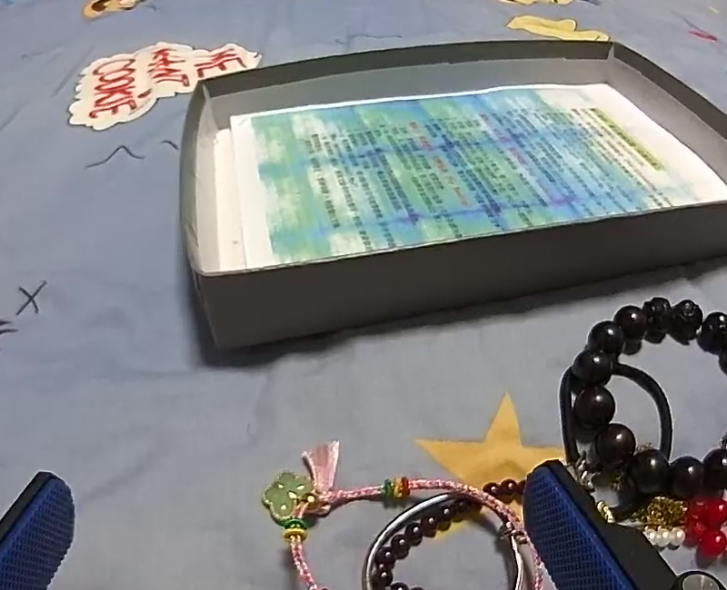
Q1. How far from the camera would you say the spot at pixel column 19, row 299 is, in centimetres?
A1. 22.4

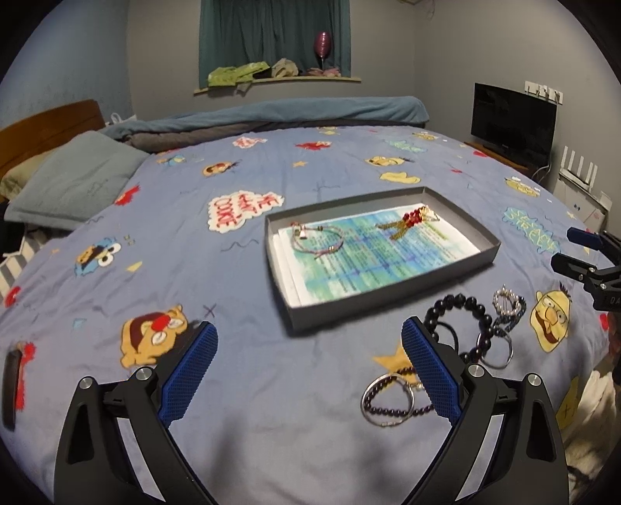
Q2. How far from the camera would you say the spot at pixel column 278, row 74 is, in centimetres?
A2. 184.2

